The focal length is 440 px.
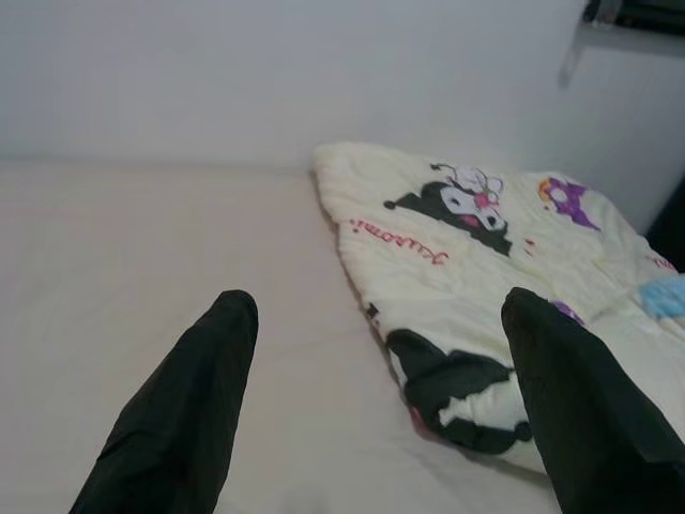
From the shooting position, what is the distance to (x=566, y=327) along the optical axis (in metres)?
0.083

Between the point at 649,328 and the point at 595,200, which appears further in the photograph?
the point at 595,200

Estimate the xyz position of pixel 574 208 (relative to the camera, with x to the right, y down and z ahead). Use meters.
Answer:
(0.410, -0.087, 0.785)

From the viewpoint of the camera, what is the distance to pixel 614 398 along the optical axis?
0.067 metres

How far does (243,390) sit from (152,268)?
1.621ft

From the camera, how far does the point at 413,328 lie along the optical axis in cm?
45.9

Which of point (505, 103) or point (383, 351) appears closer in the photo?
point (383, 351)

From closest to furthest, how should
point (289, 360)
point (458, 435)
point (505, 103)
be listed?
point (458, 435), point (289, 360), point (505, 103)

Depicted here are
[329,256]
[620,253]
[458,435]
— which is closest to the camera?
[458,435]

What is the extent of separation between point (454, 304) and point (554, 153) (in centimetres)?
62.1

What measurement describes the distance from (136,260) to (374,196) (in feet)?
1.149

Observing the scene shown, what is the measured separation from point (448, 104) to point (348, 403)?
624 millimetres

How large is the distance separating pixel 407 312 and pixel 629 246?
1.709 ft

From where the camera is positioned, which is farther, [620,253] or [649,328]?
[620,253]

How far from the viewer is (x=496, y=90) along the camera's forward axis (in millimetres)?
845

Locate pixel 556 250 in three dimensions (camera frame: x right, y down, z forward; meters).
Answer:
(0.333, -0.011, 0.693)

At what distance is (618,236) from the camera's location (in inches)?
30.50

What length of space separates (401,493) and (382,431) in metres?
0.057

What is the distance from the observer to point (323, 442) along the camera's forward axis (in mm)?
389

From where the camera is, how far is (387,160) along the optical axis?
76.2 centimetres

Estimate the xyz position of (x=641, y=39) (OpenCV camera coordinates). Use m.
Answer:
(0.579, -0.425, 0.858)

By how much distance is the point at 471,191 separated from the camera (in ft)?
2.467

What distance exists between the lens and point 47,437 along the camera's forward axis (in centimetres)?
35.4
